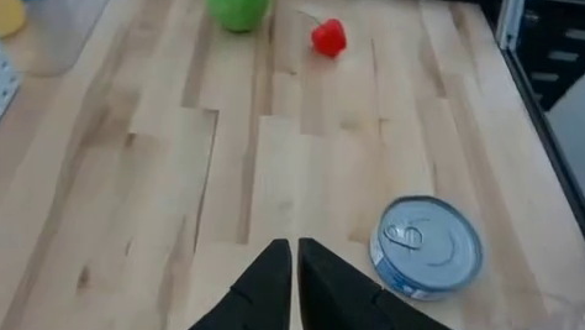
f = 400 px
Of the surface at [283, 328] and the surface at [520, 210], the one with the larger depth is the surface at [520, 210].
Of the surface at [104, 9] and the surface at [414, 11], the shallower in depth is the surface at [104, 9].
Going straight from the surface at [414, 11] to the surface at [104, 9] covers 16.9 inches.
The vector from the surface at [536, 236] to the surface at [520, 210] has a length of 1.1 inches.
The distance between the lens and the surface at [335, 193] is 15.2 inches.
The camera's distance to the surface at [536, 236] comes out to 15.4 inches.
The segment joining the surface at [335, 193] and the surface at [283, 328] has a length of 12.9 inches.
